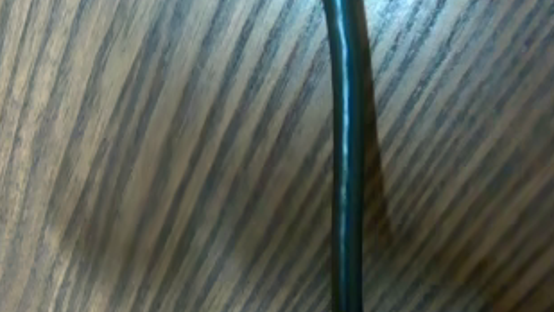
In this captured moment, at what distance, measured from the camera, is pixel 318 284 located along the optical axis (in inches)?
4.31

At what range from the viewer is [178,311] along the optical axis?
0.406 feet

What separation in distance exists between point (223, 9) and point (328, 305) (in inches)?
2.25

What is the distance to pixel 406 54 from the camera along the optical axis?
90 millimetres

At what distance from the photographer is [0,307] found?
14.4 cm

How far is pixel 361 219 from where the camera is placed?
10.0 centimetres

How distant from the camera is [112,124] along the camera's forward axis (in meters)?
0.11

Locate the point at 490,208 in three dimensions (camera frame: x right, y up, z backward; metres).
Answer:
(0.032, -0.008, -0.094)

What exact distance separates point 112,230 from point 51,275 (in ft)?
0.08

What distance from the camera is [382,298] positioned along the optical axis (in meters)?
0.11

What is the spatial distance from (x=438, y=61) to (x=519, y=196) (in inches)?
0.93

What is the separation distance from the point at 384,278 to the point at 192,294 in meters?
0.04

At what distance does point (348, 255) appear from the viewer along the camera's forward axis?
0.10m

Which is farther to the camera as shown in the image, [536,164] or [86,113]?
[86,113]

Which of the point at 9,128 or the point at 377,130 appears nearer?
the point at 377,130

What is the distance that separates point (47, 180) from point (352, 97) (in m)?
0.07

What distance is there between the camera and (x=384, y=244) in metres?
0.10

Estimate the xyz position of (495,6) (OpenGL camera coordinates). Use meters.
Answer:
(0.030, 0.021, -0.084)

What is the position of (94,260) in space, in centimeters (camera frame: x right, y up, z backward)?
(-4.1, -2.3, -12.6)

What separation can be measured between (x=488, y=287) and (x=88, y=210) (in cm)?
7.8

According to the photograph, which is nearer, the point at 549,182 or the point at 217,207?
the point at 549,182
